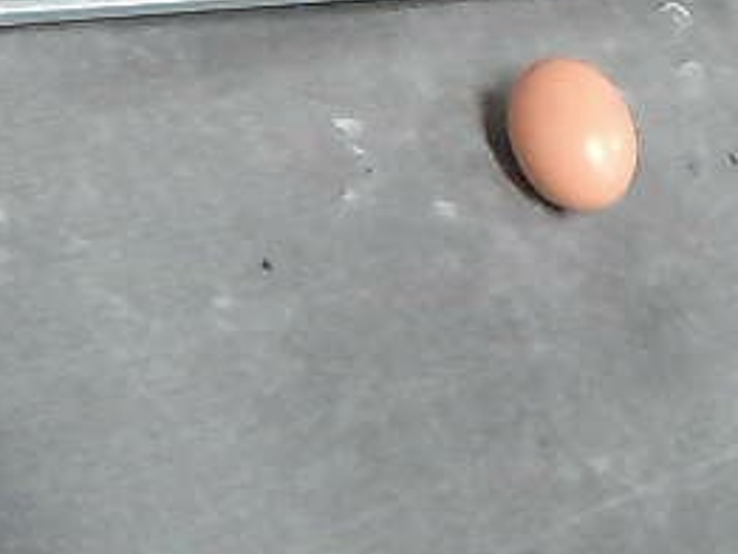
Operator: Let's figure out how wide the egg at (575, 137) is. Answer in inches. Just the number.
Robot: 1.7
